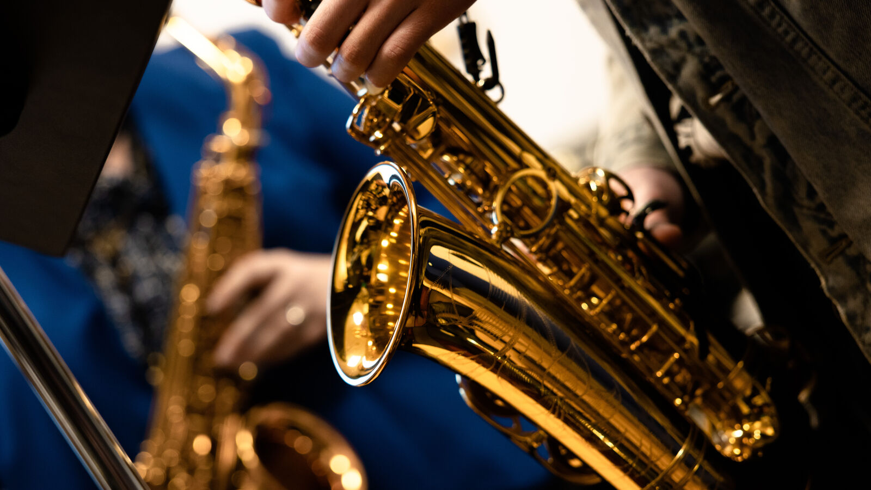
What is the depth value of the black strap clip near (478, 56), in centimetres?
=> 34.8 centimetres.
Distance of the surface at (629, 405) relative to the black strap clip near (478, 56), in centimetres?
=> Just about 18.9 centimetres.
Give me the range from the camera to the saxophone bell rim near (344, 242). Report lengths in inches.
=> That's 14.3 inches.
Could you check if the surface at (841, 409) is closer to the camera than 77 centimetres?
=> yep
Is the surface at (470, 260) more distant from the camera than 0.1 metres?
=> yep
